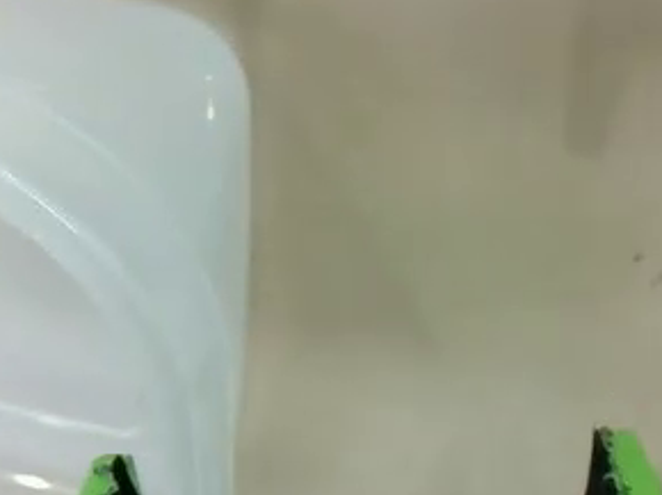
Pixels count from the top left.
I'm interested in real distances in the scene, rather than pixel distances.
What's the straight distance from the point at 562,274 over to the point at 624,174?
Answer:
2.9 centimetres.
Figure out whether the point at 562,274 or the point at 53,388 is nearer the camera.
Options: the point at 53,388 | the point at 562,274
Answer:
the point at 562,274
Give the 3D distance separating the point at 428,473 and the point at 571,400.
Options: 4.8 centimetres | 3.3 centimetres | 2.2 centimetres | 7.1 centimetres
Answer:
4.8 centimetres
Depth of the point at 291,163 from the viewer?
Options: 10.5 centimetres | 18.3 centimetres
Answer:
18.3 centimetres
